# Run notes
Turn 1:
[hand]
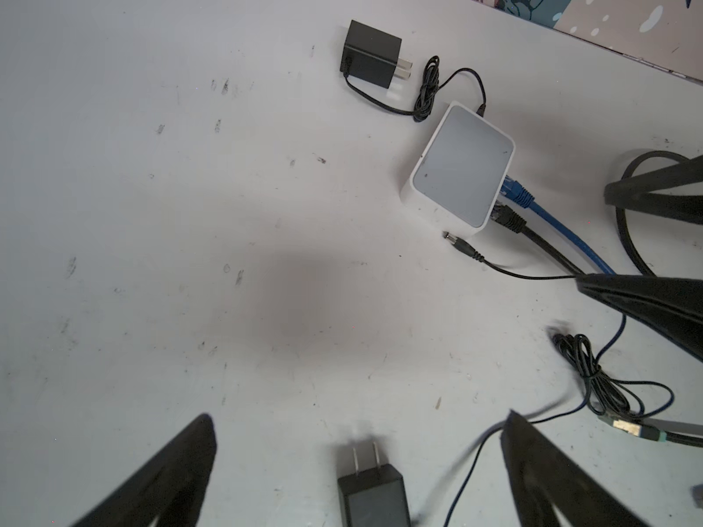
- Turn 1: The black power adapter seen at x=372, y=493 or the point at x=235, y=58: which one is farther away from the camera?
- the point at x=235, y=58
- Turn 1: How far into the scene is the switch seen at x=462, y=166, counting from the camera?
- around 24.1 centimetres
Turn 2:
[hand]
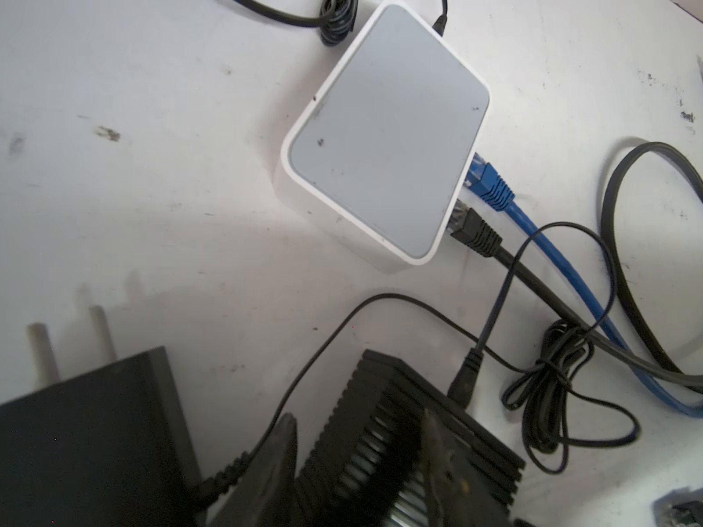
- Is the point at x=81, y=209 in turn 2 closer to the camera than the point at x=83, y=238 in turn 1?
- yes
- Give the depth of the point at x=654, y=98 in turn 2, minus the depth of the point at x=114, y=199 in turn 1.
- 6.1 centimetres
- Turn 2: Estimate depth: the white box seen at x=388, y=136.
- around 11.9 centimetres
